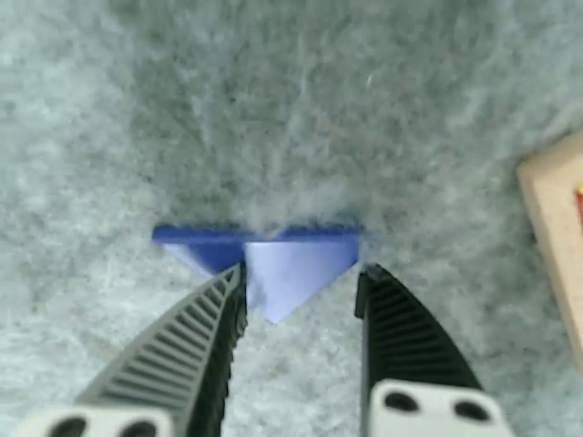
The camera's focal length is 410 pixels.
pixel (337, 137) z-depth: 0.11m
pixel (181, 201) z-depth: 0.12m
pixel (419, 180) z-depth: 0.12m
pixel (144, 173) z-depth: 0.11m
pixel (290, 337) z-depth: 0.15m
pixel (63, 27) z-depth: 0.09m
